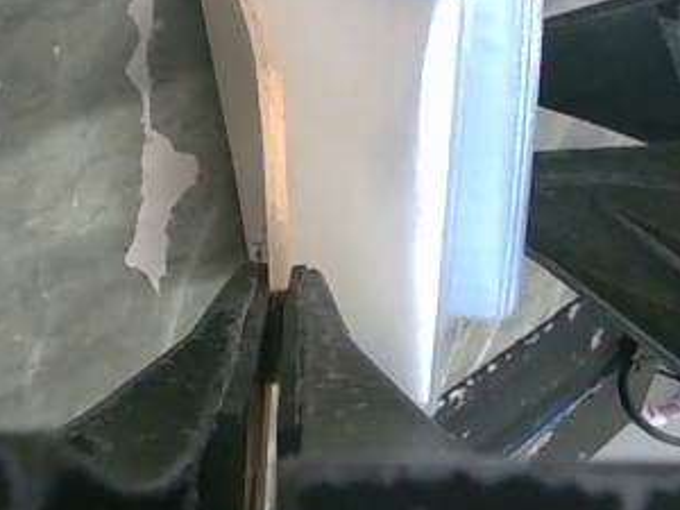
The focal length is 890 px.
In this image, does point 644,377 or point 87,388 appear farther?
point 644,377

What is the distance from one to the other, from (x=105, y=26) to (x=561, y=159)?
0.097 metres

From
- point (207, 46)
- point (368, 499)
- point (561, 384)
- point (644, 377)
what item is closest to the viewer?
point (368, 499)

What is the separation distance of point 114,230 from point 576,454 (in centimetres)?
34.2

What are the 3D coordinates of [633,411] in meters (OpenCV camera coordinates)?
(0.156, 0.082, 0.483)

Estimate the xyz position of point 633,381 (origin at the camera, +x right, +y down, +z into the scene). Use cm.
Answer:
(15.1, 6.5, 46.8)

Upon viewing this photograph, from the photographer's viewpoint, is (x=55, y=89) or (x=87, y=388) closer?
(x=55, y=89)

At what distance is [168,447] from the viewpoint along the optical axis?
0.076 m

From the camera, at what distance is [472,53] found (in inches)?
6.02

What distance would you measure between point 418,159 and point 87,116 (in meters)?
0.068

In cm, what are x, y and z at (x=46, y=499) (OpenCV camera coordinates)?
(-1.2, 1.0, 3.5)

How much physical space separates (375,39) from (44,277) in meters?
0.087

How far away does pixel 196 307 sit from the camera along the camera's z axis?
0.221 meters

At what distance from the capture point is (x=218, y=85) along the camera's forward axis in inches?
7.02

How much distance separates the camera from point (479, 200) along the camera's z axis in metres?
0.166

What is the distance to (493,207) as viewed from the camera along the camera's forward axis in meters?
0.167

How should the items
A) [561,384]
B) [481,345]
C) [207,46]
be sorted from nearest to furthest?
[207,46] < [481,345] < [561,384]

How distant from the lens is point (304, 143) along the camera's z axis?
15.7 cm

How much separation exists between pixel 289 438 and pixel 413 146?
0.080m

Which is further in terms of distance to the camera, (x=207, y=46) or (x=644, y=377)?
(x=644, y=377)

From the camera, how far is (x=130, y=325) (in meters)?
0.208

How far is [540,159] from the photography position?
190 mm

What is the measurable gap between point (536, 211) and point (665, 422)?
15.98 inches
